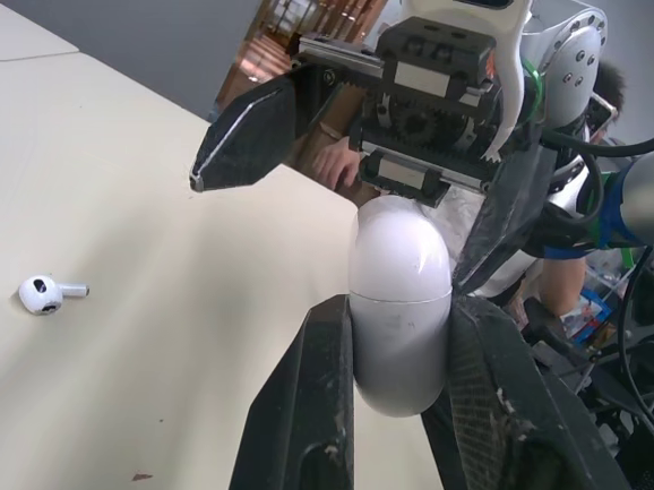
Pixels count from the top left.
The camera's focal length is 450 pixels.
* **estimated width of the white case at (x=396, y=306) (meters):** 0.019
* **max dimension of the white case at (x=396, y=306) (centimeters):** 4.5
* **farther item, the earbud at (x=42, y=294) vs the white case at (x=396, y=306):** earbud
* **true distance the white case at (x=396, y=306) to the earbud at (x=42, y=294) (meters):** 0.202
